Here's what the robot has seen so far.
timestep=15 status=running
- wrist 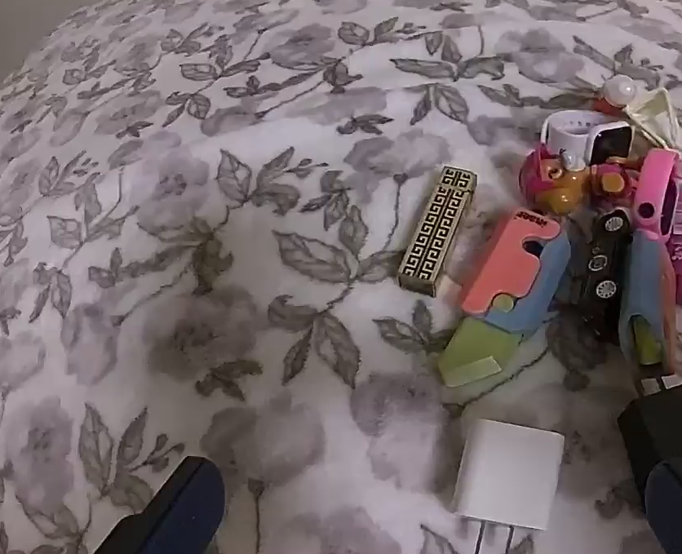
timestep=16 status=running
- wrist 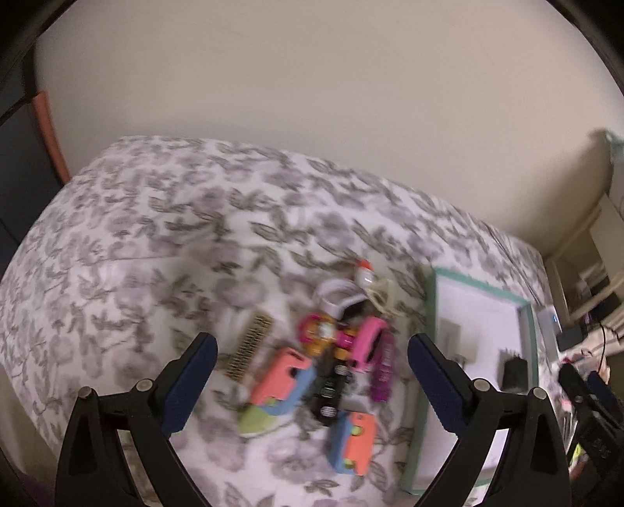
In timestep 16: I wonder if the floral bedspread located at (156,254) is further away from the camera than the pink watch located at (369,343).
yes

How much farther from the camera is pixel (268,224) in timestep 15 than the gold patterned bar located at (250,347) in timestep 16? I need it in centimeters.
7.6 centimeters

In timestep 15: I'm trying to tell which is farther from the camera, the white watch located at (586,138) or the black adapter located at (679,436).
the white watch

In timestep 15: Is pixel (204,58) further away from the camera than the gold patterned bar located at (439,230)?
yes

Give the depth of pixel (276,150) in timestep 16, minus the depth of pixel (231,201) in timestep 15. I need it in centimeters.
13.2 centimeters

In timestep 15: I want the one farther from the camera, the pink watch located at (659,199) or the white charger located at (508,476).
the pink watch

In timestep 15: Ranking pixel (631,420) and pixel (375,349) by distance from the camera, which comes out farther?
pixel (375,349)

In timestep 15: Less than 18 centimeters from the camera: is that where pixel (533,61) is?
no

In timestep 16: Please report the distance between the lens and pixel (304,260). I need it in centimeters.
31.4 centimeters

